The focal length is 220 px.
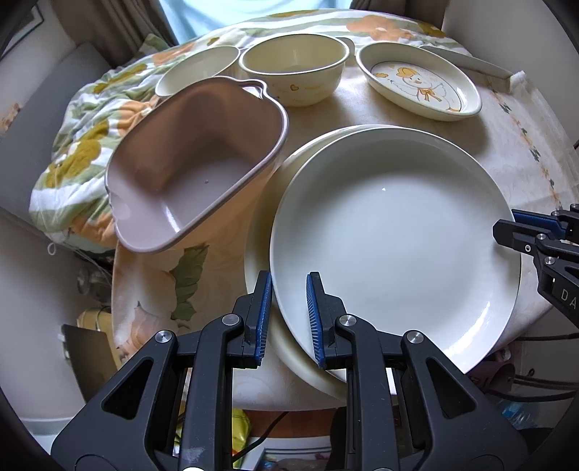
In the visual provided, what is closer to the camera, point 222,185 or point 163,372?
point 163,372

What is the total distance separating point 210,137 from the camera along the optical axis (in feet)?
0.747

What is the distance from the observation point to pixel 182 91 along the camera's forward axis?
0.184 m

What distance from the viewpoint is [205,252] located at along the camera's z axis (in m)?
0.189

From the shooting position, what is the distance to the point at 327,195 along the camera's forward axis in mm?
151

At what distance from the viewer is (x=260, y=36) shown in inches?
27.86

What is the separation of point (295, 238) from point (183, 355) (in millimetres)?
92

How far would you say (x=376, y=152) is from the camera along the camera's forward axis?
0.153 m

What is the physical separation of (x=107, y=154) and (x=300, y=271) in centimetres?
75.9

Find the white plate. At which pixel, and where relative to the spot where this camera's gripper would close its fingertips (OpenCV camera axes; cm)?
(391, 232), offset (7.4, -2.9, 1.7)

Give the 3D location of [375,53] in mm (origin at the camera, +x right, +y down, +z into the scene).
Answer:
(127, -251, 237)

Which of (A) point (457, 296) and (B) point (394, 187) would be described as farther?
(B) point (394, 187)

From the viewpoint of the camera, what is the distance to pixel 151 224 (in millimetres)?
192

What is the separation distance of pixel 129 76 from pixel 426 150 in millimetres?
1194

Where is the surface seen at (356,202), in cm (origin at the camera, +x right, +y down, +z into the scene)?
(4.9, -1.6, 15.5)

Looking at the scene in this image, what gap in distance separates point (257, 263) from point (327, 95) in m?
0.196

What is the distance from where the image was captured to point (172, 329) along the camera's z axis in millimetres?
165
